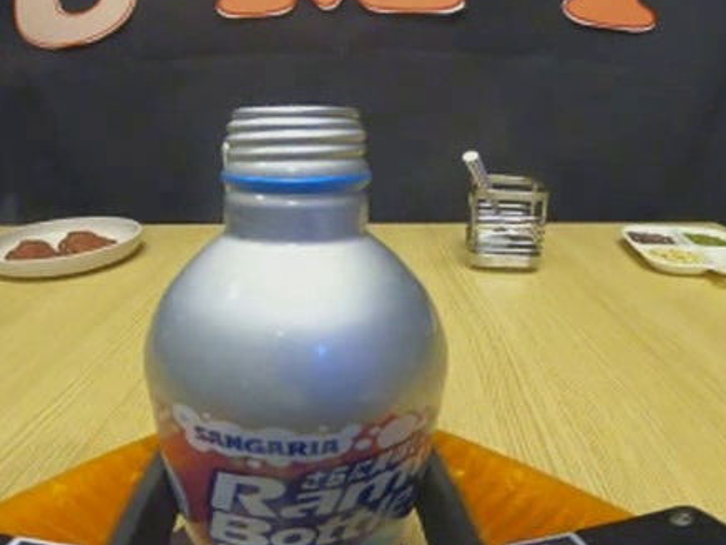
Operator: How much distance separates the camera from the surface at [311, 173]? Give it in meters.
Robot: ~0.096 m
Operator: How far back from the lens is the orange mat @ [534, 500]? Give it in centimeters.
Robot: ~10.9 cm
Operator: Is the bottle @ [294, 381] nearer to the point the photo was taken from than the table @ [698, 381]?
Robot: Yes
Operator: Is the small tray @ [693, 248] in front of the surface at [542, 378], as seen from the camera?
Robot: No
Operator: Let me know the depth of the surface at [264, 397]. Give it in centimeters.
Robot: ~9.3 cm
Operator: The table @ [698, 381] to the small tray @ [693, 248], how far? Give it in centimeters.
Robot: ~33.7 cm
